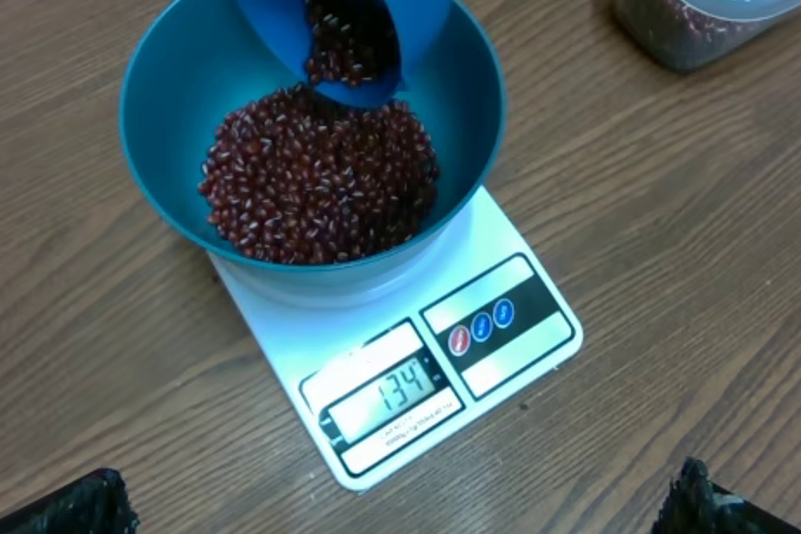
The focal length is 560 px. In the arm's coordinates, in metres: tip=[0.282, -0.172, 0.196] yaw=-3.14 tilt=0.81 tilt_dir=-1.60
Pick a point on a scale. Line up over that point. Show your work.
Scale: pixel (284, 320)
Spot straight below the gripper: (391, 509)
Error right in the image ≈ -0.059 m
Error up in the image ≈ 0.093 m
Image right, in the arm's axes = (cos(yaw), sin(yaw)) = (cos(-3.14), sin(-3.14)) = (-1.000, -0.002)
Image up, in the arm's axes = (-sin(yaw), cos(yaw)) = (0.002, -1.000)
Move = error right · image right + error up · image up = -0.059 · (-1.000, -0.002) + 0.093 · (0.002, -1.000) = (0.059, -0.093) m
Goal = tip + move = (0.282, -0.172) + (0.059, -0.093) = (0.341, -0.265) m
Distance to move = √(0.059² + (-0.093)²) = 0.110 m
Lined up before moving (within 0.02 m)? 0.110 ≥ 0.02, so no
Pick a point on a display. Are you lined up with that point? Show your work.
Display: pixel (397, 398)
Spot straight below the gripper: (391, 509)
Error right in the image ≈ 0.001 m
Error up in the image ≈ 0.054 m
Image right, in the arm's axes = (cos(yaw), sin(yaw)) = (cos(-3.14), sin(-3.14)) = (-1.000, -0.002)
Image up, in the arm's axes = (-sin(yaw), cos(yaw)) = (0.002, -1.000)
Move = error right · image right + error up · image up = 0.001 · (-1.000, -0.002) + 0.054 · (0.002, -1.000) = (-0.001, -0.054) m
Goal = tip + move = (0.282, -0.172) + (-0.001, -0.054) = (0.281, -0.226) m
Distance to move = √((-0.001)² + (-0.054)²) = 0.054 m
Lined up (within 0.02 m)? 0.054 ≥ 0.02, so no
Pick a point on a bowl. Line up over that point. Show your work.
Bowl: pixel (170, 156)
Spot straight below the gripper: (391, 509)
Error right in the image ≈ -0.110 m
Error up in the image ≈ 0.156 m
Image right, in the arm's axes = (cos(yaw), sin(yaw)) = (cos(-3.14), sin(-3.14)) = (-1.000, -0.002)
Image up, in the arm's axes = (-sin(yaw), cos(yaw)) = (0.002, -1.000)
Move = error right · image right + error up · image up = -0.110 · (-1.000, -0.002) + 0.156 · (0.002, -1.000) = (0.110, -0.156) m
Goal = tip + move = (0.282, -0.172) + (0.110, -0.156) = (0.392, -0.328) m
Distance to move = √(0.110² + (-0.156)²) = 0.191 m
Lined up before moving (within 0.02 m)? 0.191 ≥ 0.02, so no
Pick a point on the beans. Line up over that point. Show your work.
Beans: pixel (319, 173)
Spot straight below the gripper: (391, 509)
Error right in the image ≈ -0.040 m
Error up in the image ≈ 0.156 m
Image right, in the arm's axes = (cos(yaw), sin(yaw)) = (cos(-3.14), sin(-3.14)) = (-1.000, -0.002)
Image up, in the arm's axes = (-sin(yaw), cos(yaw)) = (0.002, -1.000)
Move = error right · image right + error up · image up = -0.040 · (-1.000, -0.002) + 0.156 · (0.002, -1.000) = (0.040, -0.156) m
Goal = tip + move = (0.282, -0.172) + (0.040, -0.156) = (0.322, -0.328) m
Distance to move = √(0.040² + (-0.156)²) = 0.161 m
Lined up before moving (within 0.02 m)? 0.161 ≥ 0.02, so no
